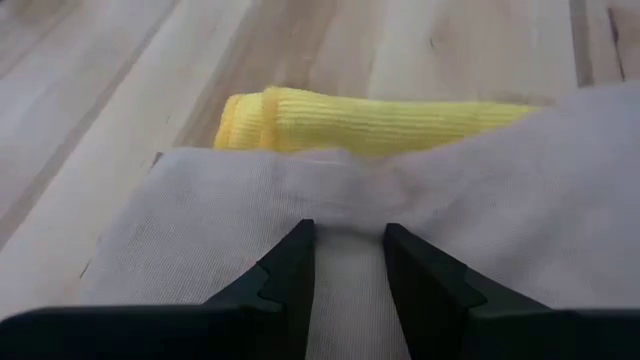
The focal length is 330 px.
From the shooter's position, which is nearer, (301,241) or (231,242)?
(301,241)

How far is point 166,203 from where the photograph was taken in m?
0.117

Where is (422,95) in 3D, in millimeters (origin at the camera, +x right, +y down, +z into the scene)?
(44, -37, 140)

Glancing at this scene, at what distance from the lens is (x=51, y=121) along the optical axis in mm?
150

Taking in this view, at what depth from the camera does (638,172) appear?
110 mm

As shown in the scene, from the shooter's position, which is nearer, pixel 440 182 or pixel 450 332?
pixel 450 332

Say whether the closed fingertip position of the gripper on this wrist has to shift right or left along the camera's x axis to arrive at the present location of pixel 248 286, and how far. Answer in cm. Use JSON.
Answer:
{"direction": "left", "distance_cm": 2.5}

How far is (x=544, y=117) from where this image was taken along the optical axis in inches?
4.91

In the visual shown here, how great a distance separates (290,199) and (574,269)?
94 mm

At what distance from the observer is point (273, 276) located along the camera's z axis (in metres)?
0.067

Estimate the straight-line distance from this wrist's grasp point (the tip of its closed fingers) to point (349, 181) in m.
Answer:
0.020

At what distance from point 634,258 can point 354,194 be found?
0.089m

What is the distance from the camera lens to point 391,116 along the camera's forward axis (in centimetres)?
12.9

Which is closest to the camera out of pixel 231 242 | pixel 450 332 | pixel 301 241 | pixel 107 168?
pixel 450 332

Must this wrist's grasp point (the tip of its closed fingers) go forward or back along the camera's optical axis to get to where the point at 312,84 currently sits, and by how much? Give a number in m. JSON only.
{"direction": "forward", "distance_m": 0.040}

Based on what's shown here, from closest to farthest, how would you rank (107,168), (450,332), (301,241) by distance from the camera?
(450,332), (301,241), (107,168)

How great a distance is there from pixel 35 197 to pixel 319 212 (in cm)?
11.8

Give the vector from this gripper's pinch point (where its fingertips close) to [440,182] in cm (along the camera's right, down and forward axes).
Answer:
(3.2, -1.8, 0.7)

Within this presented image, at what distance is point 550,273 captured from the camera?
100 mm

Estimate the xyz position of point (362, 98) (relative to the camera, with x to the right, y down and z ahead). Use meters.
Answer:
(0.018, -0.036, 0.141)

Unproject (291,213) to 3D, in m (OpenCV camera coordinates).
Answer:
(-0.010, 0.011, 0.114)

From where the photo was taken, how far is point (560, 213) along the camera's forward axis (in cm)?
10.7

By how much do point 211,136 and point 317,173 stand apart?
5.4cm

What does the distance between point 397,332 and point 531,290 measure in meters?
0.043

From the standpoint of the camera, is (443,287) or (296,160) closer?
(443,287)

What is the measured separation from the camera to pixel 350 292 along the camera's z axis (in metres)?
0.103

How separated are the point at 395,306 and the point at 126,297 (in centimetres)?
8.5
